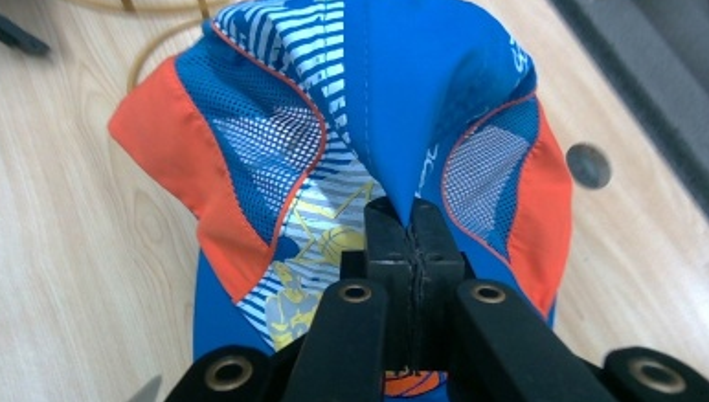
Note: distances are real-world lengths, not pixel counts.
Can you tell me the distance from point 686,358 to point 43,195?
1.783 ft

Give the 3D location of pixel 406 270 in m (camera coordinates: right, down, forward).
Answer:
(0.011, 0.014, 0.082)

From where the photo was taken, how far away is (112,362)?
0.275m

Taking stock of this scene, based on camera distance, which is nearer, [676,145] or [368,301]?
[368,301]

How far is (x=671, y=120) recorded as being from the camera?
1.194 metres

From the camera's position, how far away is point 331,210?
14.1cm

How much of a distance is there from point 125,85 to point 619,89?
1.355 m

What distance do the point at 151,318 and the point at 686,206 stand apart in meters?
0.494

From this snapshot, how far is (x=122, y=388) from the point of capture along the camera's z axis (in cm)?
27.1

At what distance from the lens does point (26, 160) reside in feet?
1.016

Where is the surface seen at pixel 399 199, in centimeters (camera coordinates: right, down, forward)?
(1.2, -0.1, 11.0)

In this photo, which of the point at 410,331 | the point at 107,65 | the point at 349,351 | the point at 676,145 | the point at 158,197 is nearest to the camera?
the point at 349,351

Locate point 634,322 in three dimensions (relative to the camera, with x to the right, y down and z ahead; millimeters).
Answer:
(246, 107, 341)

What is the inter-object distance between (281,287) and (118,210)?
0.219 meters

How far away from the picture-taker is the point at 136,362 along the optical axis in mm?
277

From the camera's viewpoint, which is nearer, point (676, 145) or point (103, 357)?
point (103, 357)

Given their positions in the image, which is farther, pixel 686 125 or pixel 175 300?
pixel 686 125

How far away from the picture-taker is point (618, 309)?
0.343 m

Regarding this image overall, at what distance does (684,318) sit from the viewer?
34.9 centimetres

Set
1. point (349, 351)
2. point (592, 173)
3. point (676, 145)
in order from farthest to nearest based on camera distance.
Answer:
1. point (676, 145)
2. point (592, 173)
3. point (349, 351)

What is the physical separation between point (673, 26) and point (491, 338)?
1763mm

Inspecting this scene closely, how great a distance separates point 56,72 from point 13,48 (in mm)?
39

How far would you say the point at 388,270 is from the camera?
0.082 m
